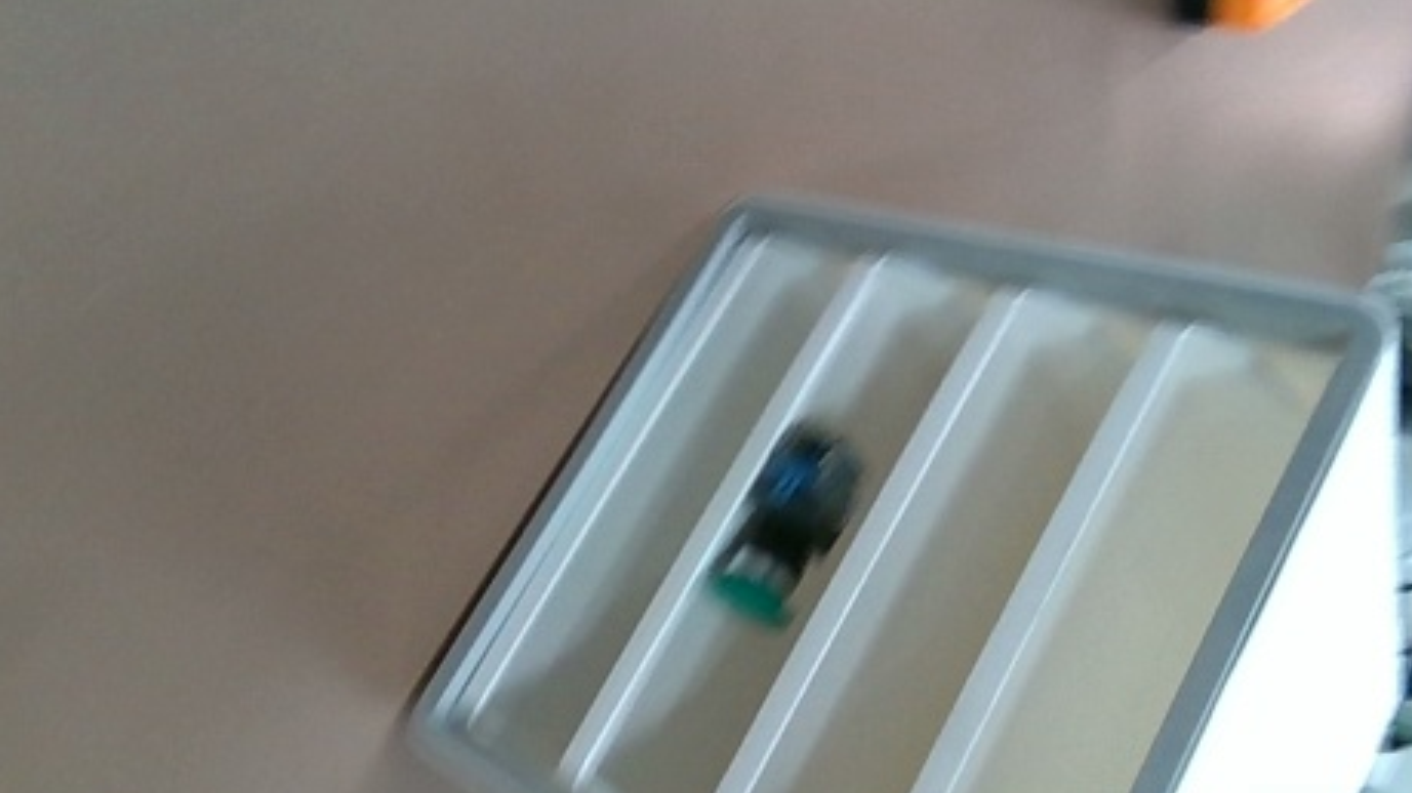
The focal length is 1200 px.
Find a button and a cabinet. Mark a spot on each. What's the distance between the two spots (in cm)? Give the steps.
Button: pixel (785, 539), depth ≈ 48.4 cm
Cabinet: pixel (1241, 674), depth ≈ 36.5 cm
Gap in the image plane ≈ 13.6 cm
Depth gap = 48.4 - 36.5 = 11.9 cm
Total distance = sqrt(gap in the image plane^2 + depth gap^2) = sqrt(13.6^2 + 11.9^2) = 18.1 cm
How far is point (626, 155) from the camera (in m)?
0.504
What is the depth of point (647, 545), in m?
0.521
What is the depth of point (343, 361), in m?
0.434
